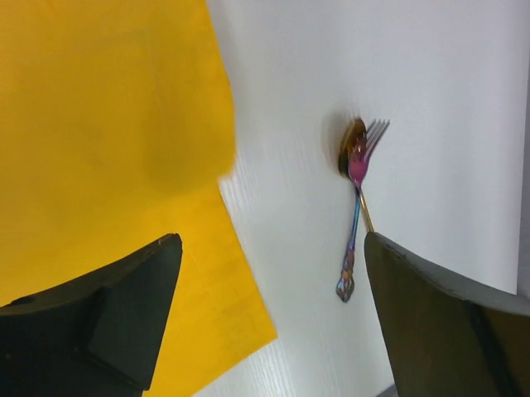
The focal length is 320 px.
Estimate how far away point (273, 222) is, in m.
0.304
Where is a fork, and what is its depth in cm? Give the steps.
Pixel: (363, 150)
Edge pixels: (344, 302), (371, 123)
Apparent span = √((371 − 344)² + (302 − 123)²) = 181 px
Physical span ≈ 19.9 cm
Depth = focal length × physical span ÷ apparent span = 320 × 19.9 ÷ 181 = 35.2 cm
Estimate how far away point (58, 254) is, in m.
0.226
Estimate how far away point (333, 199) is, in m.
0.330
